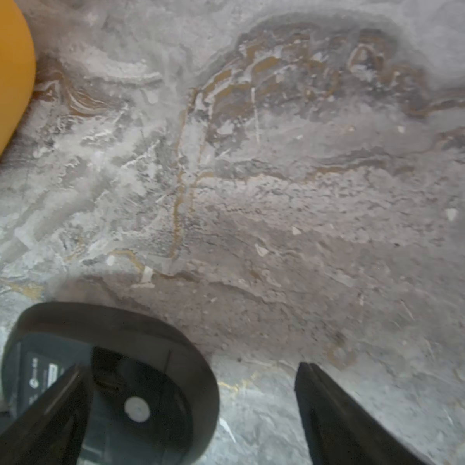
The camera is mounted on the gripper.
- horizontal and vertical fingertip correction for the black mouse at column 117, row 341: left by 31 mm, up by 6 mm
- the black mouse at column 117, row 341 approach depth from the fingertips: 9 mm
